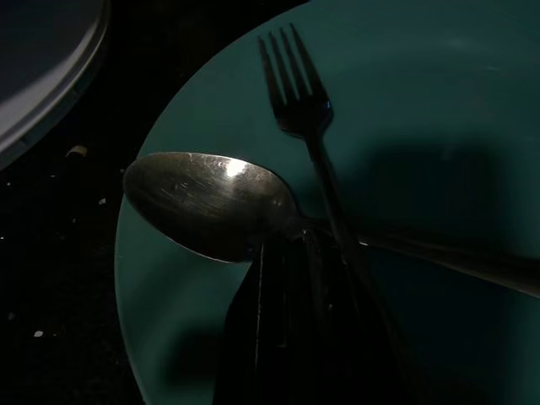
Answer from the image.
The depth of the spot at pixel (202,102) is 15.1 cm.
In camera coordinates, the spot at pixel (272,213) has a depth of 11.1 cm.
Of the spot at pixel (332,84) and the spot at pixel (80,382), the one farther from the camera is the spot at pixel (332,84).
By my estimate, the spot at pixel (260,202) is 11.2 cm from the camera.
The camera depth at the spot at pixel (92,389) is 11.7 cm.
The actual distance between the spot at pixel (332,84) and the spot at pixel (272,213) is close to 7.0 cm.
Along the camera's viewing axis, the spot at pixel (199,99) is 15.1 cm out.
